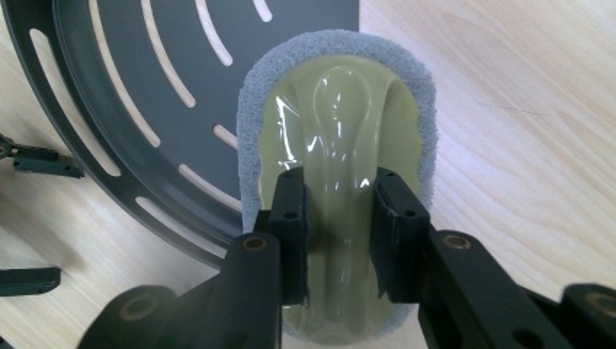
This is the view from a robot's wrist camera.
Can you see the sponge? yes
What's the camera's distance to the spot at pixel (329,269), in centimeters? 10
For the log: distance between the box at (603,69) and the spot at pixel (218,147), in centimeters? not in frame
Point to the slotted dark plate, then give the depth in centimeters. (167,87), 23 cm
